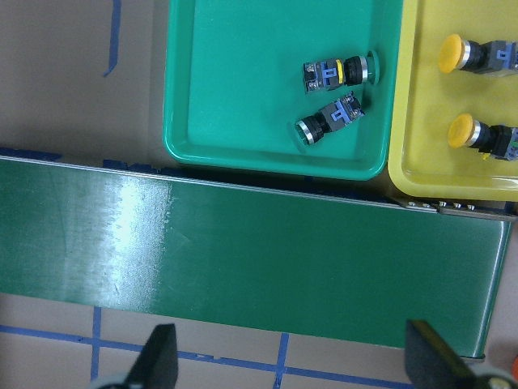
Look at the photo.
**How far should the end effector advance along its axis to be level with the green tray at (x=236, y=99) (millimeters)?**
290 mm

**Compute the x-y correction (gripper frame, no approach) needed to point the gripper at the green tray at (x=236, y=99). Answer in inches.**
1.6 in left and 5.4 in up

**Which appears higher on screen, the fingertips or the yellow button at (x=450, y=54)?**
the yellow button at (x=450, y=54)

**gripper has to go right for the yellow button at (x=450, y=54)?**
yes

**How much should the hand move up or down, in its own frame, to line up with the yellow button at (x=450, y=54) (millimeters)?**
177 mm up

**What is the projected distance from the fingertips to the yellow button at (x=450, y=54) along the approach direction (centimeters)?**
25.5 cm

